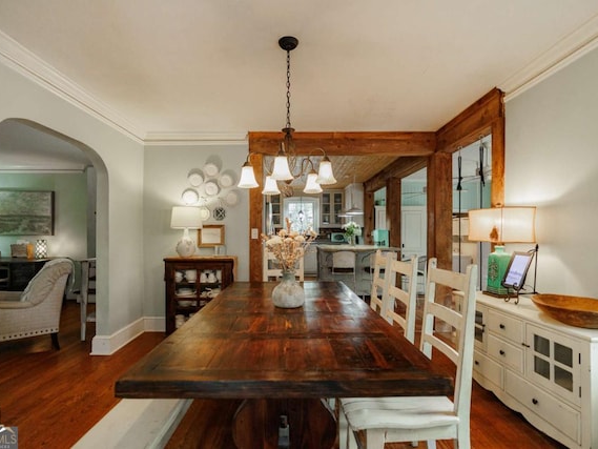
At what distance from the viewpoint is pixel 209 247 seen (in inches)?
147

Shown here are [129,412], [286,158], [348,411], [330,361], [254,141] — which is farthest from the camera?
[254,141]

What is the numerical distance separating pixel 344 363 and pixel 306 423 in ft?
2.28

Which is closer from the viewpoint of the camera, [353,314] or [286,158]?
[353,314]

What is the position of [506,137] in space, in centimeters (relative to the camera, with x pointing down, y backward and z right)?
(-75, -265, 177)

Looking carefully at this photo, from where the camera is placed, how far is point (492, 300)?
88.2 inches

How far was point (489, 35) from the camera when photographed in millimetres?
1923

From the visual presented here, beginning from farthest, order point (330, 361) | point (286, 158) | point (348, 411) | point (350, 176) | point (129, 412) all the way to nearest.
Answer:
1. point (350, 176)
2. point (286, 158)
3. point (129, 412)
4. point (348, 411)
5. point (330, 361)

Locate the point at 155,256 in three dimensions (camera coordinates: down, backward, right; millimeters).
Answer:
(393, -3666, -1800)

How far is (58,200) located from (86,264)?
2.82 m

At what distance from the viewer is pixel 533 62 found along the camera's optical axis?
2.23 metres

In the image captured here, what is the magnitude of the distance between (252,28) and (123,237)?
8.47ft

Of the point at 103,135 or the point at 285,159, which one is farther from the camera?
the point at 103,135

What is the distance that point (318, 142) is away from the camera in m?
3.69

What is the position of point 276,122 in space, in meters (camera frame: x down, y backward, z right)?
(-1.15, -3.38, -0.25)

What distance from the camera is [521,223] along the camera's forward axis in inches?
88.2

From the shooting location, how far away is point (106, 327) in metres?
2.99

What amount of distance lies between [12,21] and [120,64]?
59 centimetres

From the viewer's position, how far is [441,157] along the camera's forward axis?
12.3 feet

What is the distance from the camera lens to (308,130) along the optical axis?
3643 millimetres

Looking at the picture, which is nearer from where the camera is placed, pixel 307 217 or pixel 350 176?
pixel 350 176

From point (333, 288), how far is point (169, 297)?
1990 millimetres

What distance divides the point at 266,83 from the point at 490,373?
2768 millimetres
